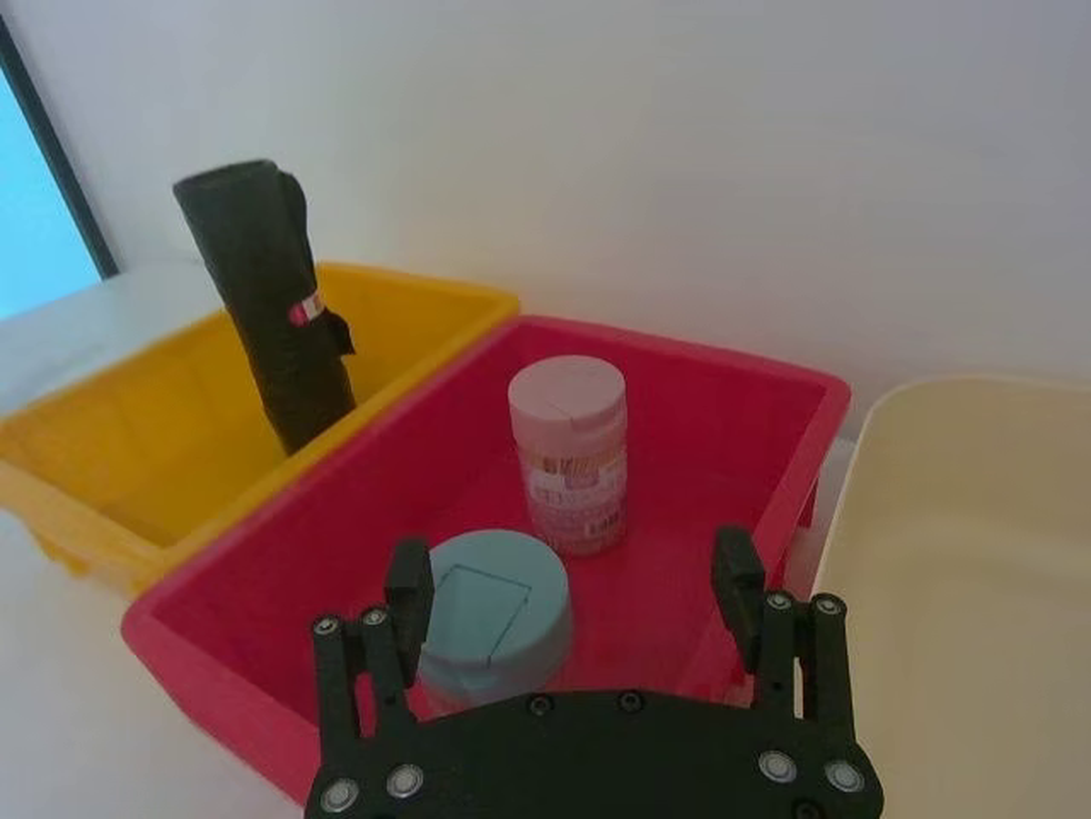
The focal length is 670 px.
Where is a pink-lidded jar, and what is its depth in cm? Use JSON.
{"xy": [571, 447], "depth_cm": 26.7}
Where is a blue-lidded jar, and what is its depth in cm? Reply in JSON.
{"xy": [496, 611], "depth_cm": 18.4}
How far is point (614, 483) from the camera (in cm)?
28.8
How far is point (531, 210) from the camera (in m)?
0.411
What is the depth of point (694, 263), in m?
0.373
